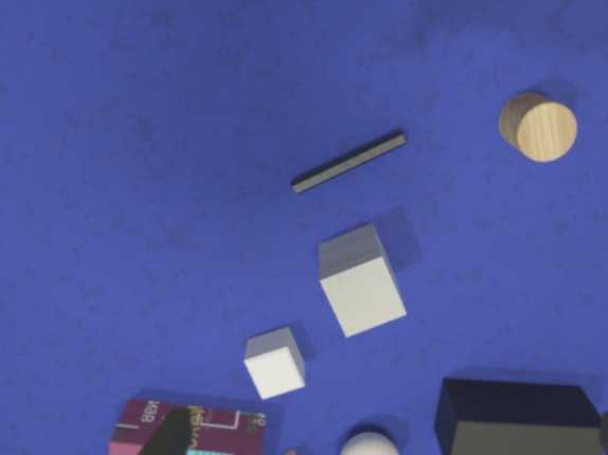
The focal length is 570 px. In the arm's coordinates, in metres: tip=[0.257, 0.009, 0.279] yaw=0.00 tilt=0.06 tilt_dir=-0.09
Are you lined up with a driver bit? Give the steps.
Driver bit: at (349, 162)
Spot straight below the gripper: (342, 161)
Error right in the image ≈ 0.003 m
Error up in the image ≈ 0.000 m
Image right, in the arm's axes = (cos(yaw), sin(yaw)) = (cos(0.00), sin(0.00)) = (1.000, 0.000)
Image up, in the arm's axes = (-sin(yaw), cos(yaw)) = (0.000, 1.000)
Move = error right × image right + error up × image up = 0.003 × (1.000, 0.000) + 0.000 × (0.000, 1.000) = (0.003, 0.000) m
New position = tip + move = (0.257, 0.009) + (0.003, 0.000) = (0.260, 0.009) m
Distance to move = √(0.003² + 0.000²) = 0.003 m
Lined up (within 0.02 m)? 0.003 < 0.02, so yes
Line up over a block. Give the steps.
Block: at (359, 280)
Spot straight below the gripper: (342, 161)
Error right in the image ≈ 0.006 m
Error up in the image ≈ -0.052 m
Image right, in the arm's axes = (cos(yaw), sin(yaw)) = (cos(0.00), sin(0.00)) = (1.000, 0.000)
Image up, in the arm's axes = (-sin(yaw), cos(yaw)) = (0.000, 1.000)
Move = error right × image right + error up × image up = 0.006 × (1.000, 0.000) + (-0.052) × (0.000, 1.000) = (0.006, -0.052) m
New position = tip + move = (0.257, 0.009) + (0.006, -0.052) = (0.263, -0.043) m
Distance to move = √(0.006² + (-0.052)²) = 0.052 m
Lined up already (within 0.02 m)? 0.052 ≥ 0.02, so no
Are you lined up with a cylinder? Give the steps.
Cylinder: at (537, 126)
Spot straight below the gripper: (342, 161)
Error right in the image ≈ 0.095 m
Error up in the image ≈ 0.023 m
Image right, in the arm's axes = (cos(yaw), sin(yaw)) = (cos(0.00), sin(0.00)) = (1.000, 0.000)
Image up, in the arm's axes = (-sin(yaw), cos(yaw)) = (0.000, 1.000)
Move = error right × image right + error up × image up = 0.095 × (1.000, 0.000) + 0.023 × (0.000, 1.000) = (0.095, 0.023) m
New position = tip + move = (0.257, 0.009) + (0.095, 0.023) = (0.352, 0.032) m
Distance to move = √(0.095² + 0.023²) = 0.098 m
Lined up (within 0.02 m)? 0.098 ≥ 0.02, so no
